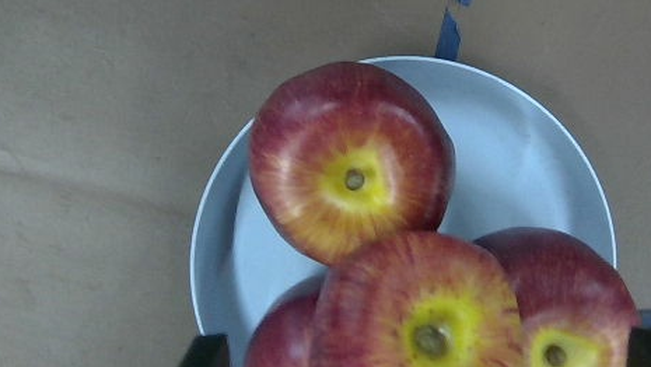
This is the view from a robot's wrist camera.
Along the gripper's pointing direction, the plate seen at (528,154) lies ahead of the fingertips by 12.9 cm.
Along the gripper's pointing direction, the apple seen at (416,342) lies ahead of the fingertips by 1.4 cm.
To center the plate seen at (528,154) on the tool axis, the gripper moves 5.3 cm right and 2.7 cm up.
